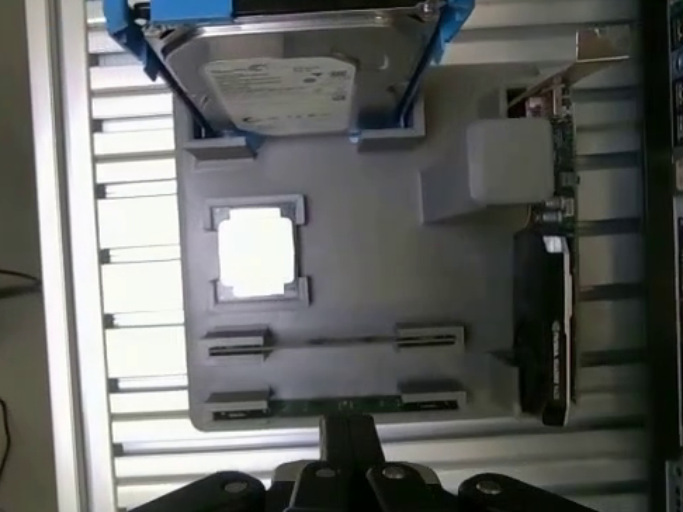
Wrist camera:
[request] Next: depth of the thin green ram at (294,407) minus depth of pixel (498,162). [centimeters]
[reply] 13.1
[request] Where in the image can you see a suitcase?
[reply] not in view
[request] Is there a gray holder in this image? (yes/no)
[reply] yes
